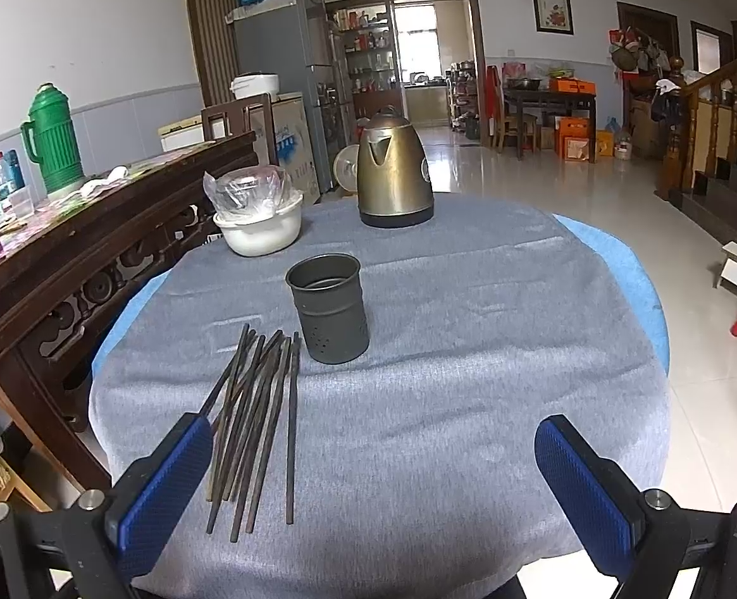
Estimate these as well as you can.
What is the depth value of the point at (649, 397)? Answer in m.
0.305 meters
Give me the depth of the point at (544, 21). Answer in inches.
132.7 inches
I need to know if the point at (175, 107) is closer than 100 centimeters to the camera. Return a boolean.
false
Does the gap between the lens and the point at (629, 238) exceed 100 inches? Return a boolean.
false
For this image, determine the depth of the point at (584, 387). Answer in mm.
343 millimeters
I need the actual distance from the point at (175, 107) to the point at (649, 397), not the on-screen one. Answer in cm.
264.2 centimeters
